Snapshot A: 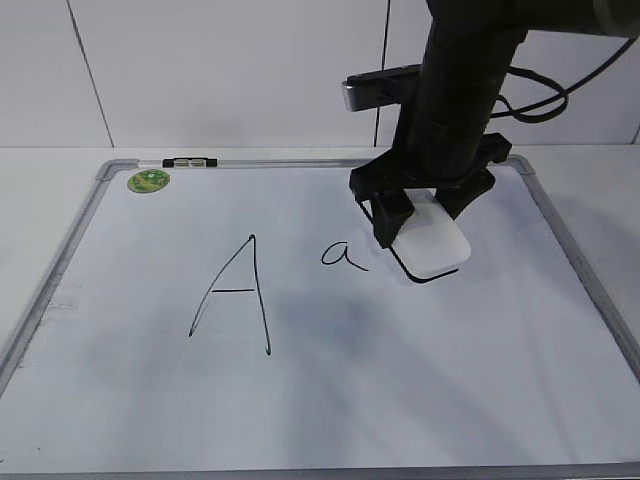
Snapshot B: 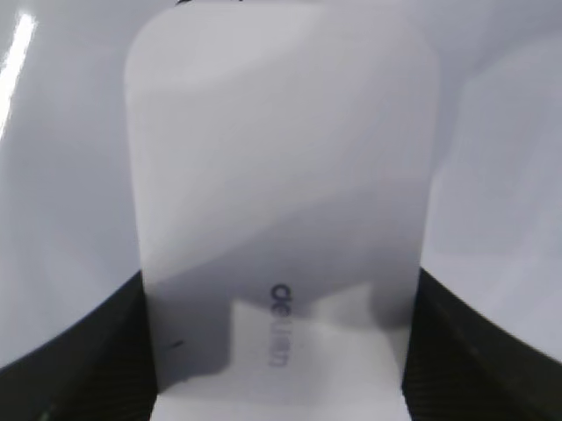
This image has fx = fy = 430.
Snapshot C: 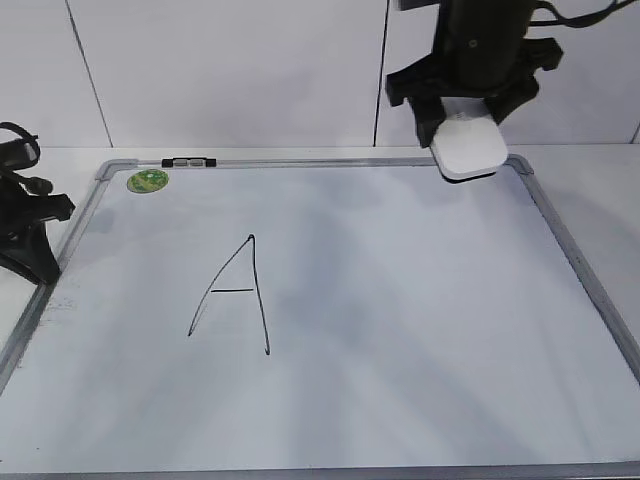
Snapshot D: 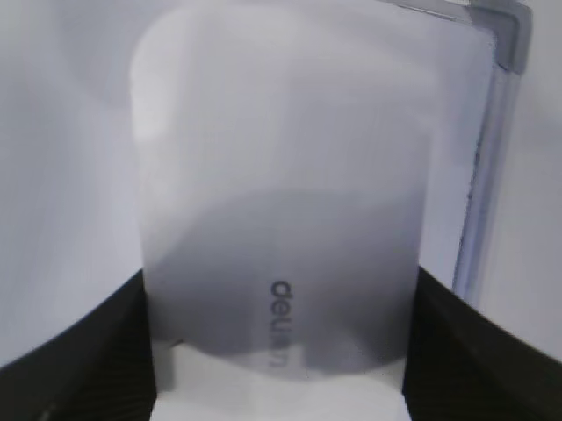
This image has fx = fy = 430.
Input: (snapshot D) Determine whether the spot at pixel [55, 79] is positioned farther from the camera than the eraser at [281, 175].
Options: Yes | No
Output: Yes
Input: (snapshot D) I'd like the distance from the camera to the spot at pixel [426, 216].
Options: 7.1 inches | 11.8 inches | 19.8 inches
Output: 11.8 inches
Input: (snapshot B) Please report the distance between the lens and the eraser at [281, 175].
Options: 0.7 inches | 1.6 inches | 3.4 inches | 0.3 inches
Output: 3.4 inches
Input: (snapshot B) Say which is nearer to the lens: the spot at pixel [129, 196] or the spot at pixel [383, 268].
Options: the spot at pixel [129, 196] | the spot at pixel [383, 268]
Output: the spot at pixel [383, 268]
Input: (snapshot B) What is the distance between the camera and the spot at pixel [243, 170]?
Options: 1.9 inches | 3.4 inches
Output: 3.4 inches
